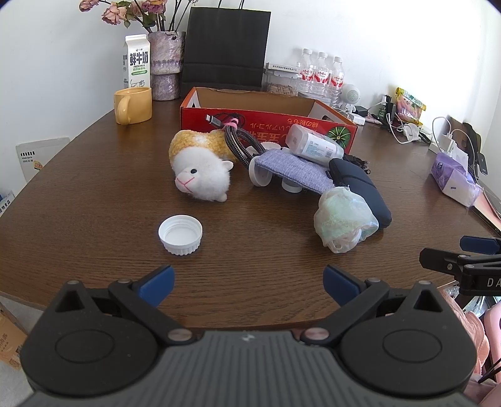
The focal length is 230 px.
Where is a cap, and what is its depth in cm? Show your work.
Location: (180, 230)
Edge pixels: (157, 235), (202, 235)
Size in the image = 202 − 157 = 45 px
Physical size ≈ 4.1 cm
Distance = focal length × physical size / size in the image = 230 × 4.1 / 45 = 21.0 cm
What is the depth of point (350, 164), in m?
0.333
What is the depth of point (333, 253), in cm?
23.0
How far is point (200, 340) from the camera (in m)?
0.057
